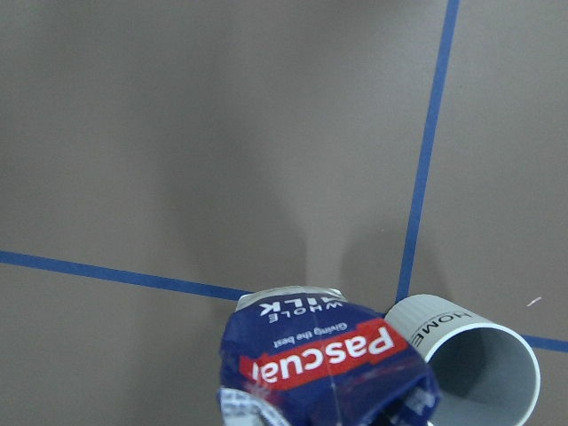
farther from lens, the point at <153, 352> or the point at <480, 390>: point at <153, 352>
